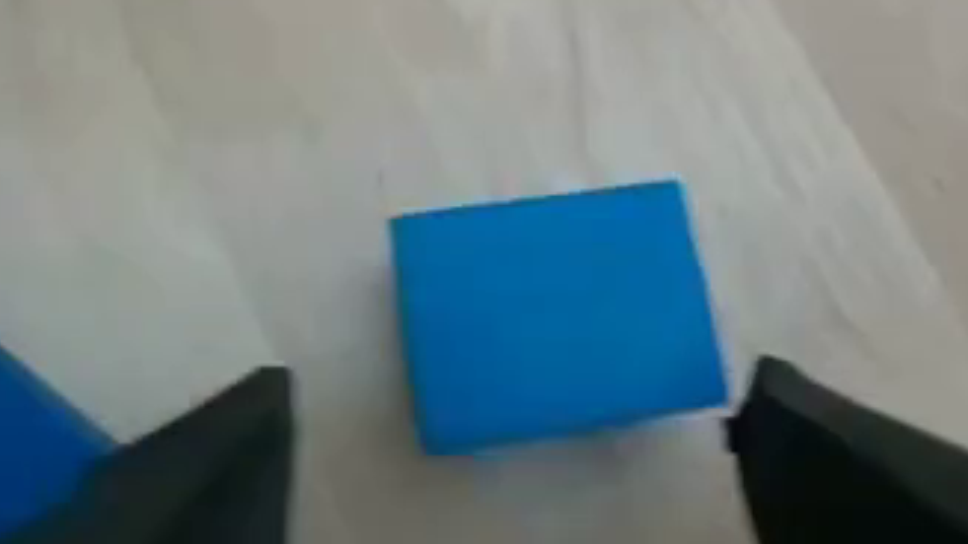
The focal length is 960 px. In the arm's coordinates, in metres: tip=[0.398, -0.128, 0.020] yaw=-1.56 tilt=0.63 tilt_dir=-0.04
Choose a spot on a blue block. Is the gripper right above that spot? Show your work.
Blue block: pixel (555, 294)
Going straight down, the gripper lands at: (518, 406)
Offset right in the picture ≈ 0.005 m
Offset up in the picture ≈ 0.014 m
Picture right, in the arm's axes = (cos(yaw), sin(yaw)) = (cos(-1.56), sin(-1.56)) = (0.011, -1.000)
Picture up, in the arm's axes = (-sin(yaw), cos(yaw)) = (1.000, 0.011)
Move = offset right · picture right + offset up · picture up = 0.005 · (0.011, -1.000) + 0.014 · (1.000, 0.011) = (0.014, -0.005) m
Goal = tip + move = (0.398, -0.128) + (0.014, -0.005) = (0.412, -0.133) m
Distance to move = √(0.014² + (-0.005)²) = 0.015 m
Lined up (within 0.02 m)? 0.015 < 0.02, so yes
